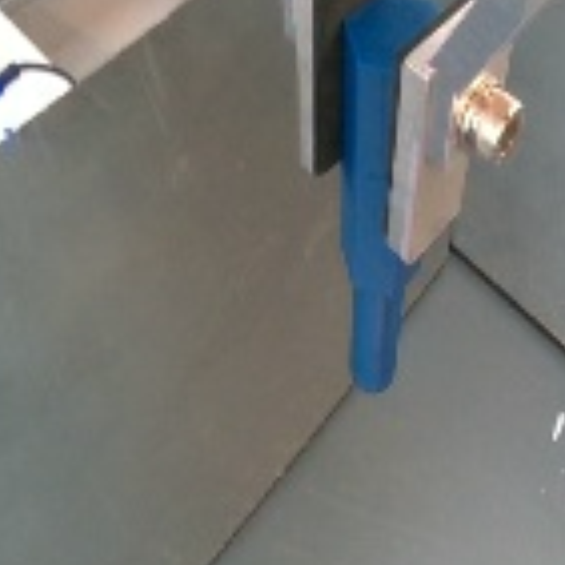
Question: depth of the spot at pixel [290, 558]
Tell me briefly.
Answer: The spot at pixel [290, 558] sits about 38 centimetres away.

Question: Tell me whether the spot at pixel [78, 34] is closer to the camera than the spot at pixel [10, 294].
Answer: no

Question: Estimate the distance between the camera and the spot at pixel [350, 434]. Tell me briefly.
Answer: Close to 41 centimetres.

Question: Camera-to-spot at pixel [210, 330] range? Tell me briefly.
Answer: I'd estimate 37 centimetres.

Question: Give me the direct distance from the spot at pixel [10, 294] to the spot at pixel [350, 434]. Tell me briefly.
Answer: Just about 21 centimetres.

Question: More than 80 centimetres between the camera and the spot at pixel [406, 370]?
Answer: no

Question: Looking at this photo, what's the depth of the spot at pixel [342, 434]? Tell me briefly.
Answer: Roughly 41 centimetres from the viewpoint.

